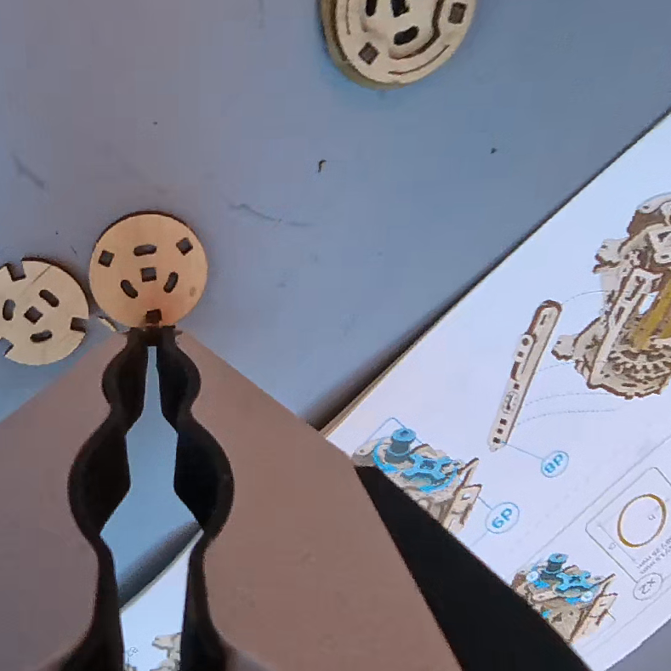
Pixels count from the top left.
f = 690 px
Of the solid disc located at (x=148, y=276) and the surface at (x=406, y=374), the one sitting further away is the surface at (x=406, y=374).
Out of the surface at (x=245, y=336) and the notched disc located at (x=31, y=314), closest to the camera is the notched disc located at (x=31, y=314).
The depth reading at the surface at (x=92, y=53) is 127 millimetres.
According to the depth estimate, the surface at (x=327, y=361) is 172 millimetres from the camera.
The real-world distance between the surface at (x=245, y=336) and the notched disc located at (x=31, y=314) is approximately 50 millimetres.
